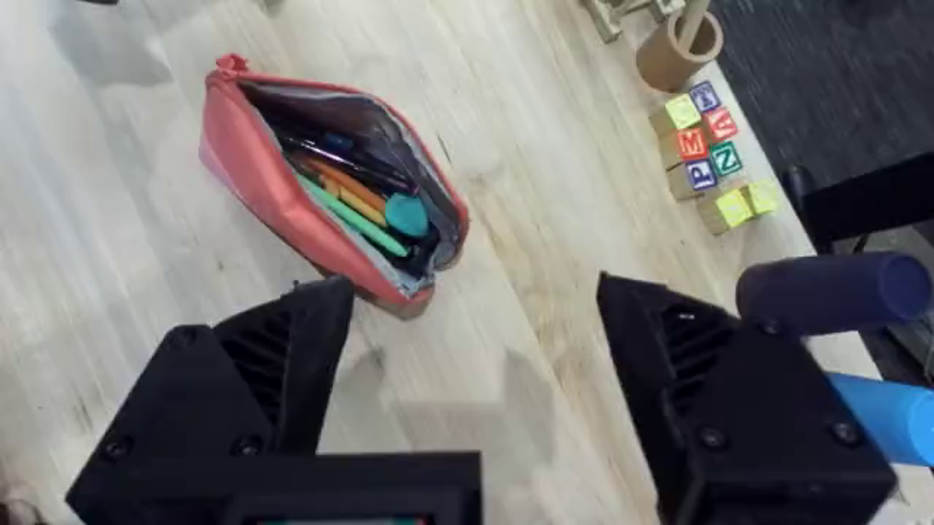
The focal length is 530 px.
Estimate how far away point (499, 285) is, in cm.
47.3
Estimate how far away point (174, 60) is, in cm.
44.4
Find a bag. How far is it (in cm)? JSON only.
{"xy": [279, 191], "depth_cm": 37.0}
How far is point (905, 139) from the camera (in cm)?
179.4
